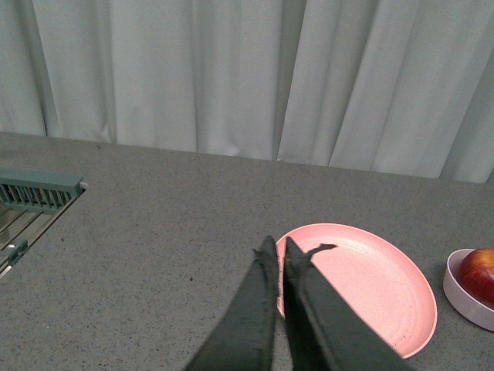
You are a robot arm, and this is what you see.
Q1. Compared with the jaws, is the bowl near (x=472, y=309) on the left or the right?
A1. Right, that's it.

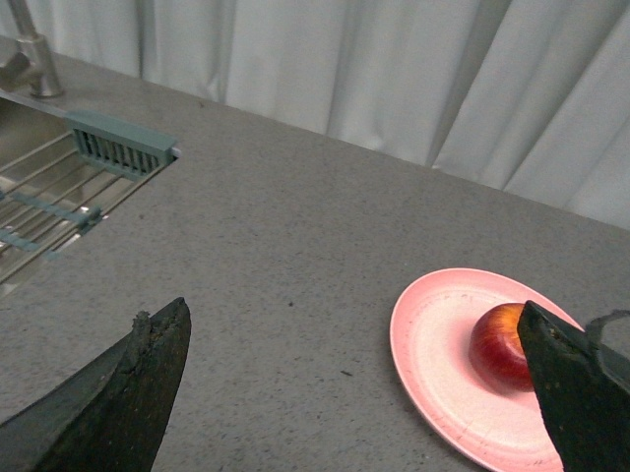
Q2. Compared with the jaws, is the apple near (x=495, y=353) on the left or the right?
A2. Right, that's it.

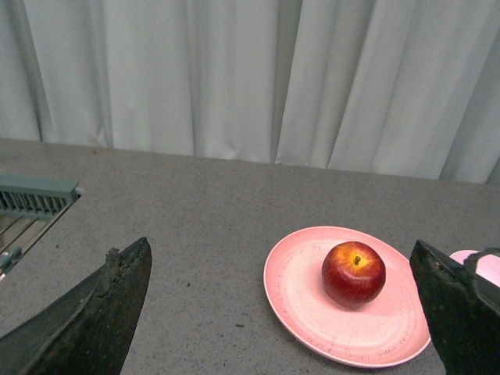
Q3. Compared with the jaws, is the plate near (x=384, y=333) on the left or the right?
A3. Right, that's it.

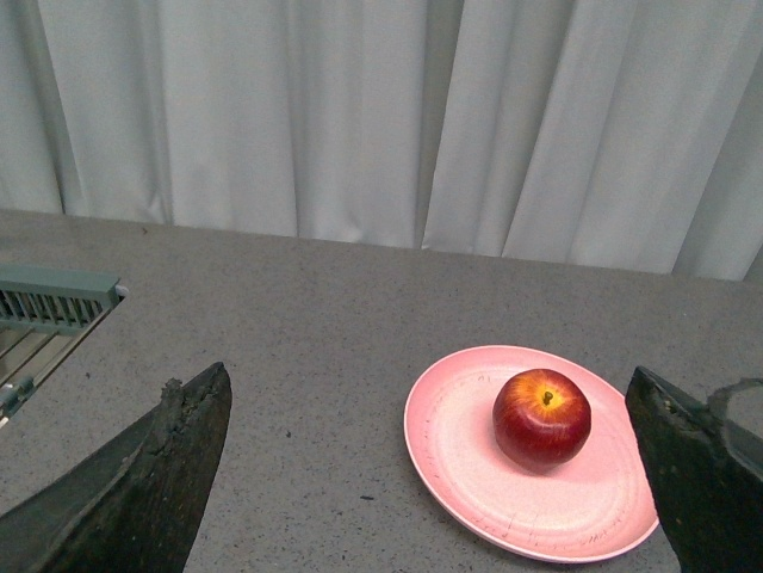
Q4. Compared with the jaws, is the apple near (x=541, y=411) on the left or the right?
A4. Right, that's it.

